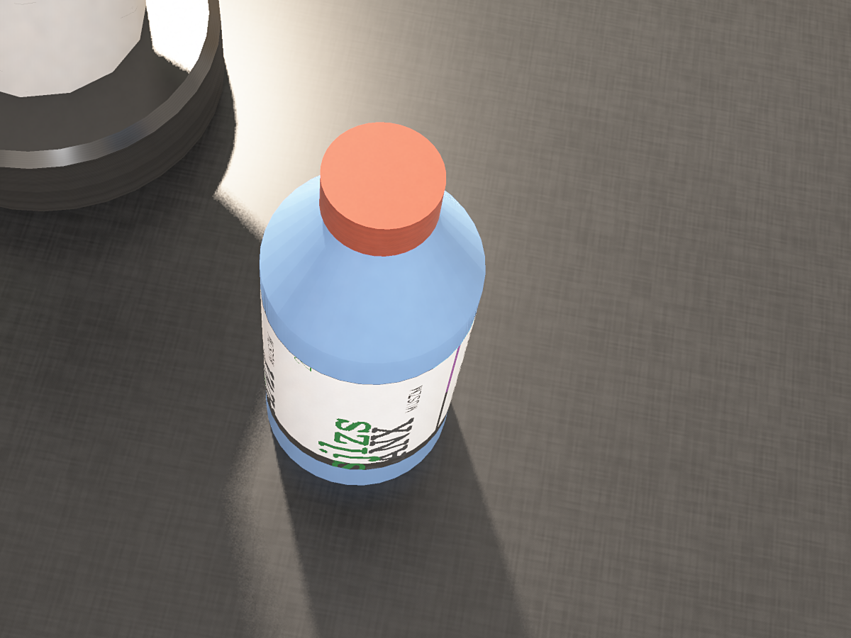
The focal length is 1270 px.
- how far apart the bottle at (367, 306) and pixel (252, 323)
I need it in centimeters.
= 12.5
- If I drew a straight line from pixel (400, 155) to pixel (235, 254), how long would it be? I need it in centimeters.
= 15.4
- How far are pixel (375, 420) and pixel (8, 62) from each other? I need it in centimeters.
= 16.9
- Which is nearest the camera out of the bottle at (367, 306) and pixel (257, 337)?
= bottle at (367, 306)
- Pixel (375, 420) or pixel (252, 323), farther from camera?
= pixel (252, 323)
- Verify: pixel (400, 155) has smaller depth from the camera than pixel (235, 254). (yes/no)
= Yes
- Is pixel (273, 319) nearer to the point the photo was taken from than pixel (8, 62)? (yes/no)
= Yes
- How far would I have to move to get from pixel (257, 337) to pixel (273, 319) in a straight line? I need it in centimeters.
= 9.7
